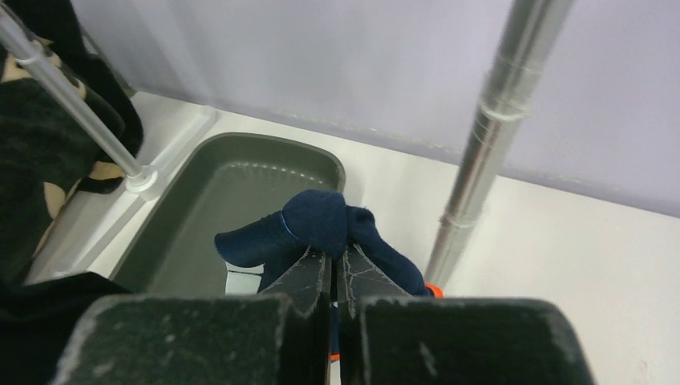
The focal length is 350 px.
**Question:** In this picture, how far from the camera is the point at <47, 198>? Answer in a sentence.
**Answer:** The point at <47, 198> sits 47.8 cm from the camera.

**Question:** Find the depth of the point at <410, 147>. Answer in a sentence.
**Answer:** Looking through the camera, the point at <410, 147> is about 59.8 cm away.

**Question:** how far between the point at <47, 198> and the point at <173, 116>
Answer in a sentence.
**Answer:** The distance from the point at <47, 198> to the point at <173, 116> is 27.3 cm.

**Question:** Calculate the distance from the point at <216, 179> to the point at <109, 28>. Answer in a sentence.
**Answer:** As the crow flies, the point at <216, 179> to the point at <109, 28> is 34.8 cm.

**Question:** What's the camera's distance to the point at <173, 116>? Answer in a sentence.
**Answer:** Along the camera's viewing axis, the point at <173, 116> is 68.6 cm out.

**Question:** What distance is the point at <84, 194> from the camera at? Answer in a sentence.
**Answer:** The distance between the lens and the point at <84, 194> is 58.9 cm.

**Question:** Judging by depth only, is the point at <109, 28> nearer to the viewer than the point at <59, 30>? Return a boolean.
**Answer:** false

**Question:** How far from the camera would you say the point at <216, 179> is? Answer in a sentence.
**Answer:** The point at <216, 179> lies at roughly 58.9 cm from the camera.

